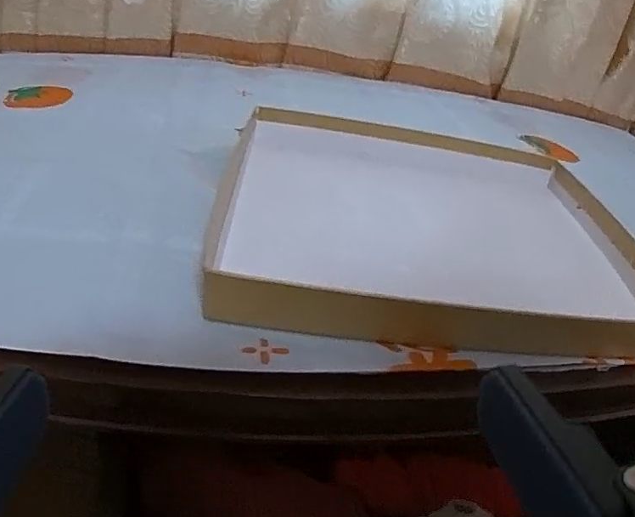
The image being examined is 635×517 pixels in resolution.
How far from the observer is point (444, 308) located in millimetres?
220

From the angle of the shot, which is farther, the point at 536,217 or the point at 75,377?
the point at 536,217

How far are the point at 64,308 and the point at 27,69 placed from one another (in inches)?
17.30

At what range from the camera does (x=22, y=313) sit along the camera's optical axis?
0.657 feet

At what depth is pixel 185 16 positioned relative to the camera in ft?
1.893

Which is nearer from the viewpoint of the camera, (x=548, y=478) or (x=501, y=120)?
(x=548, y=478)

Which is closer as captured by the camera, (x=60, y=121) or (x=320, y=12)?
(x=60, y=121)

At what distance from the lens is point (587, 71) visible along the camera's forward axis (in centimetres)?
67.6

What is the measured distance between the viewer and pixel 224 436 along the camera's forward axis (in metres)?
0.210

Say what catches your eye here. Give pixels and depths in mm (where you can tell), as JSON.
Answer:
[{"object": "dark red garment", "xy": [277, 504]}, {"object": "shallow gold box", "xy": [446, 321], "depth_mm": 224}]

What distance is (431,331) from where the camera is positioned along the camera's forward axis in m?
0.227

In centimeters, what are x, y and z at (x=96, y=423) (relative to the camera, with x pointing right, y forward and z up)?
(-9.1, 19.7, -7.1)

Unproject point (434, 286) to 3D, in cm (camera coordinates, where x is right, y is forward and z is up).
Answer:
(6.3, 27.5, -1.6)

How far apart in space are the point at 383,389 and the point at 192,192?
0.176 metres

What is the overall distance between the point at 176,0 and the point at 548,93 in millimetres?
546

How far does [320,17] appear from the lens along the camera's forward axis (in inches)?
23.63

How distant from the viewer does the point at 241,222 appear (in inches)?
11.64

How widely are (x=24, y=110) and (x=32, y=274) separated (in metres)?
0.249
